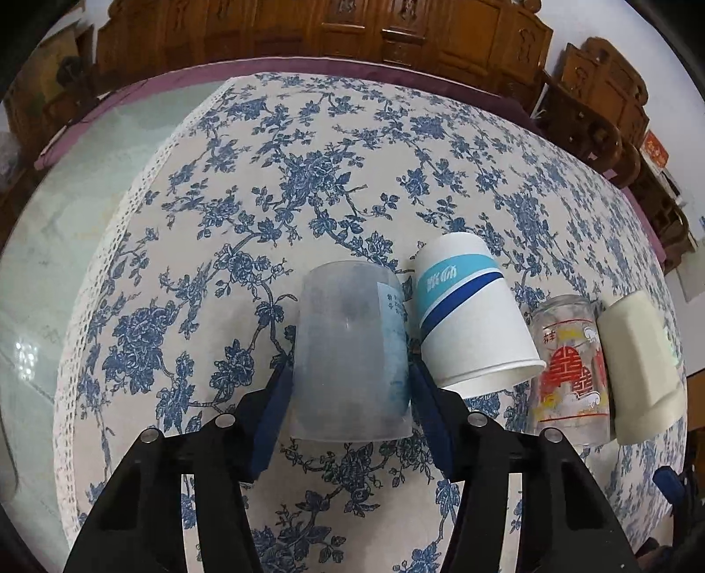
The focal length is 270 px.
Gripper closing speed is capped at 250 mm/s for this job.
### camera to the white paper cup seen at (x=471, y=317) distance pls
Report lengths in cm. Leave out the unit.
12.0

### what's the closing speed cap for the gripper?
250 mm/s

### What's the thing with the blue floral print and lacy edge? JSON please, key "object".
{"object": "tablecloth"}

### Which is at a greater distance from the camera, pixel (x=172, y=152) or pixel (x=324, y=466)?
pixel (x=172, y=152)

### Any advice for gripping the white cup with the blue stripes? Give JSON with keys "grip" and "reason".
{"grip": "close gently around the sides with low force", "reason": "thin walls could crush or dent"}

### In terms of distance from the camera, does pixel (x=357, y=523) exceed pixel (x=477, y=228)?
No.

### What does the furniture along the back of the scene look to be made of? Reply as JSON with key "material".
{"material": "wood"}

